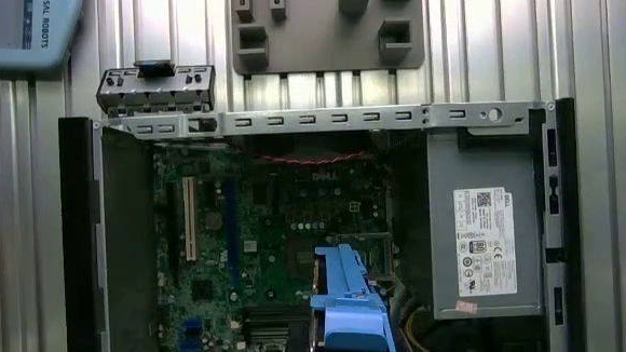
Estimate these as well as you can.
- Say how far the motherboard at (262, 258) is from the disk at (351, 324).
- 33.3 cm
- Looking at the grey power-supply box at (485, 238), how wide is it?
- 7.7 cm
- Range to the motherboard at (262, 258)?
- 45.1 cm
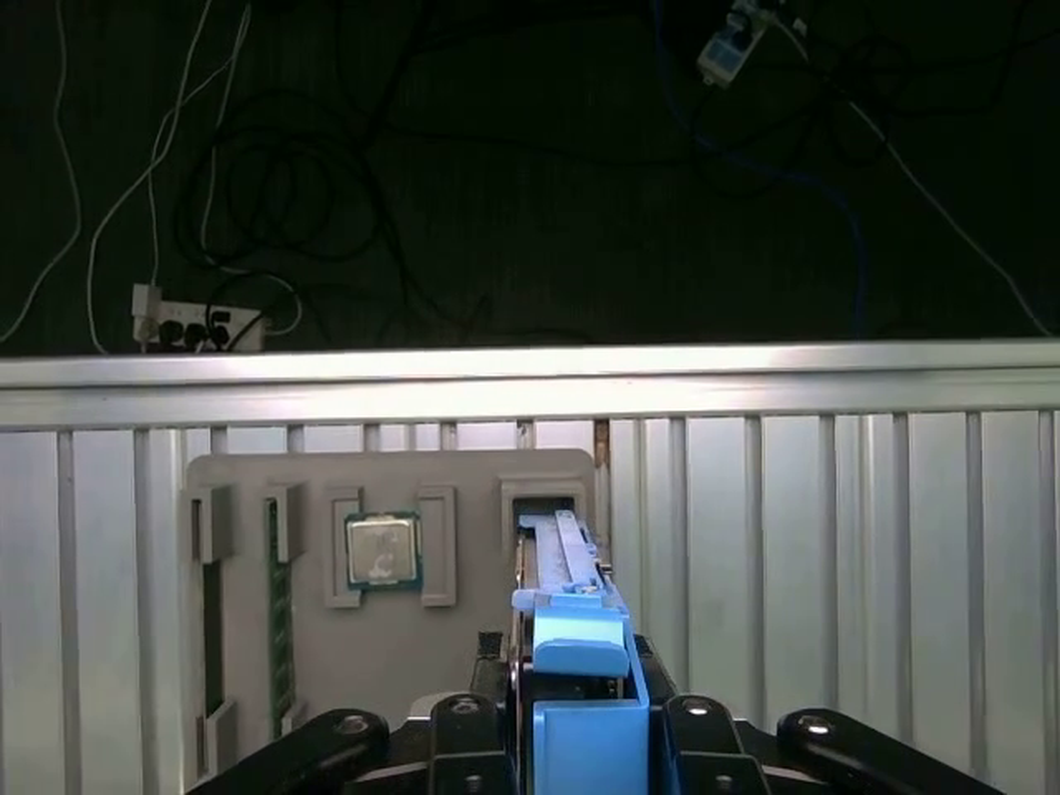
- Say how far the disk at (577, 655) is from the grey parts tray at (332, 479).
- 22.9 cm
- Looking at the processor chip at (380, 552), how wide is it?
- 3.5 cm
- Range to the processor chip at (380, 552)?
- 32.0 cm
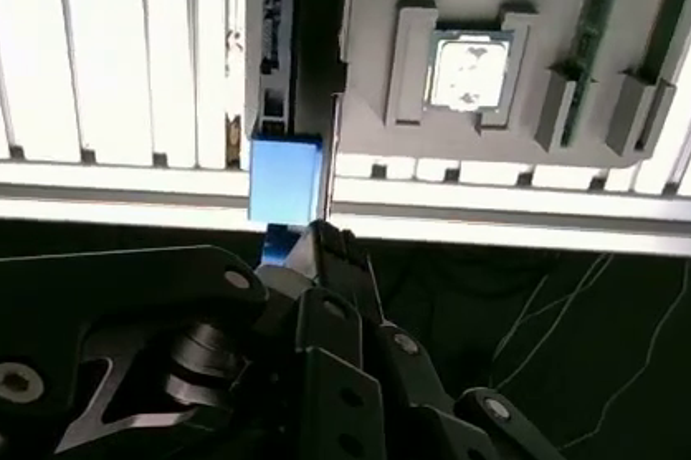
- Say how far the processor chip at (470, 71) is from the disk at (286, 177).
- 16.2 cm
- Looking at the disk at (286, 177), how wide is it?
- 2.1 cm
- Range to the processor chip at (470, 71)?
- 30.6 cm
